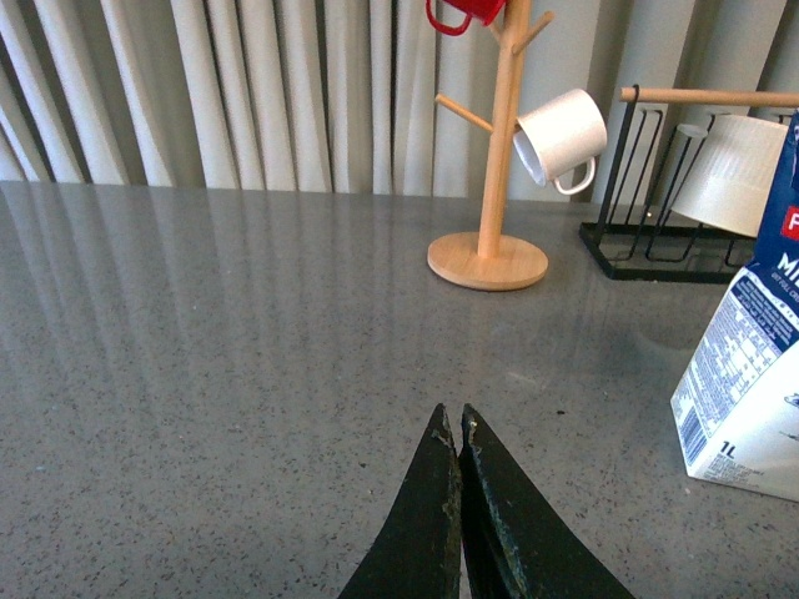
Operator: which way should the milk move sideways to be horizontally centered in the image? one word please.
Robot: Left.
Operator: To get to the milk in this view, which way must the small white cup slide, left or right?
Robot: Right.
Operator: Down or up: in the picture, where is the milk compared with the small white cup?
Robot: Down.
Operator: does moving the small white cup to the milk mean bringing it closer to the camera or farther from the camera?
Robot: Closer.
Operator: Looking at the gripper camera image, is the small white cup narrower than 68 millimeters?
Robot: No.
